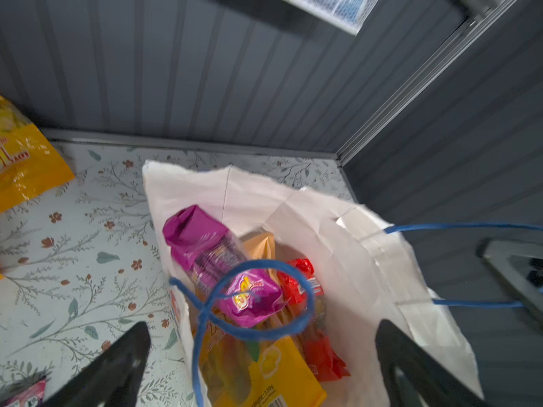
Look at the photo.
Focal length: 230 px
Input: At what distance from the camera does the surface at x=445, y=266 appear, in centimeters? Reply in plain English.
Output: From where the picture was taken, the surface at x=445, y=266 is about 59.9 cm away.
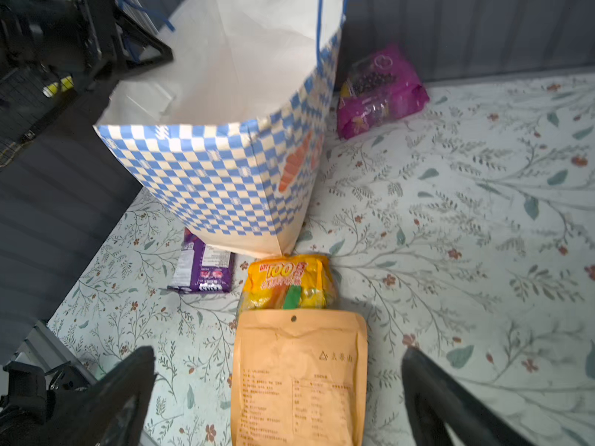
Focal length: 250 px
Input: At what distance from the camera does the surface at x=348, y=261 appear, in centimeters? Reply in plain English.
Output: From where the picture was taken, the surface at x=348, y=261 is about 40.0 cm away.
